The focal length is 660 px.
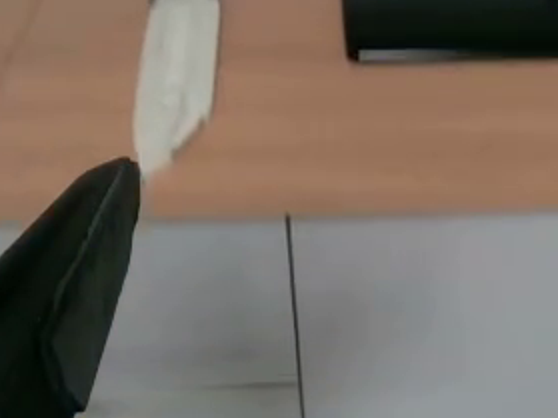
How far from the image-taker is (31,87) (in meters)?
0.322

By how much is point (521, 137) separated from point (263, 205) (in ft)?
0.405

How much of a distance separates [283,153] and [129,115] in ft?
0.240

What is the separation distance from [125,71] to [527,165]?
0.197 m

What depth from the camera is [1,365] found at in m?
0.085

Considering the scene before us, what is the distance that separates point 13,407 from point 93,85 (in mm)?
256

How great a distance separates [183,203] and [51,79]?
95 millimetres

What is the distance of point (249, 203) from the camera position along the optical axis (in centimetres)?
29.4

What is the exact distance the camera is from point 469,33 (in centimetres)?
33.0

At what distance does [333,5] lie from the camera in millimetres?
349

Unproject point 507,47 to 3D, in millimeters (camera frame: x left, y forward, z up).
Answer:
(-118, 324, 84)

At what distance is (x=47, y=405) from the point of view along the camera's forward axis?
93mm

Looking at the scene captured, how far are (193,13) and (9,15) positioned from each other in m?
0.103

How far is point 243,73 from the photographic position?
0.324m

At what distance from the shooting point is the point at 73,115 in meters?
0.309

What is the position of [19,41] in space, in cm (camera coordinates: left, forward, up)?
(13.2, 34.2, 8.6)

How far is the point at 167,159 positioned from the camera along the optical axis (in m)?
0.296

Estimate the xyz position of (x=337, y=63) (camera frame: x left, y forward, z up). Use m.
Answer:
(-0.029, 0.324, 0.074)
